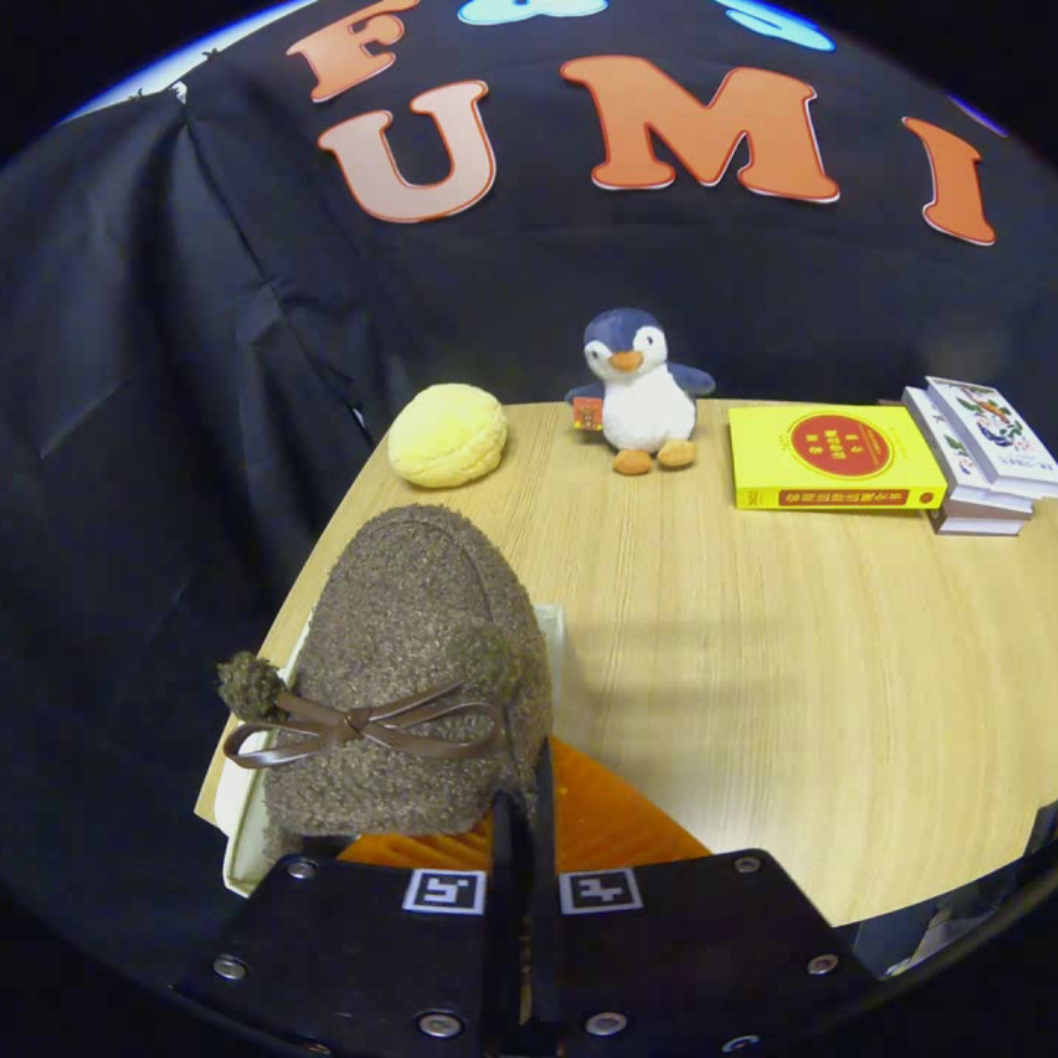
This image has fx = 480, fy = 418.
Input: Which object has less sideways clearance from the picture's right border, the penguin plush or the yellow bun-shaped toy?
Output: the penguin plush
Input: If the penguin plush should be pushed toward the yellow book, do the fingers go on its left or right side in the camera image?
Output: left
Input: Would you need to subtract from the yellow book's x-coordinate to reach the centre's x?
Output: yes
